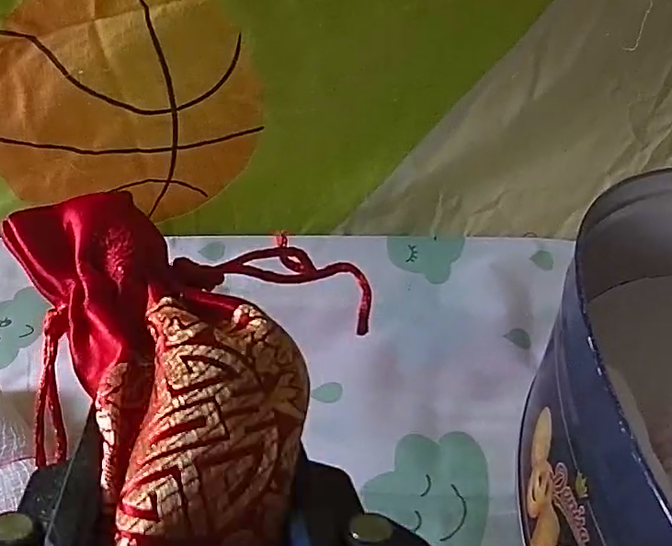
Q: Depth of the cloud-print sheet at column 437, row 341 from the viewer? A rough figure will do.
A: About 24 cm
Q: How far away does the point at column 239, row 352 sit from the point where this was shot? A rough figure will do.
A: About 10 cm
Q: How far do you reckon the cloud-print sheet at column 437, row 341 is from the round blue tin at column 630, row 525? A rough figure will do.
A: About 14 cm
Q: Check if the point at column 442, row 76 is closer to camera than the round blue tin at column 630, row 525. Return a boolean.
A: False
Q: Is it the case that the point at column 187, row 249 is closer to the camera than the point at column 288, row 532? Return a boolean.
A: False
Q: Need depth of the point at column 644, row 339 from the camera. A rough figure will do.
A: About 23 cm
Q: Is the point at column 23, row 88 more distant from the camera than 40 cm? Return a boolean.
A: False
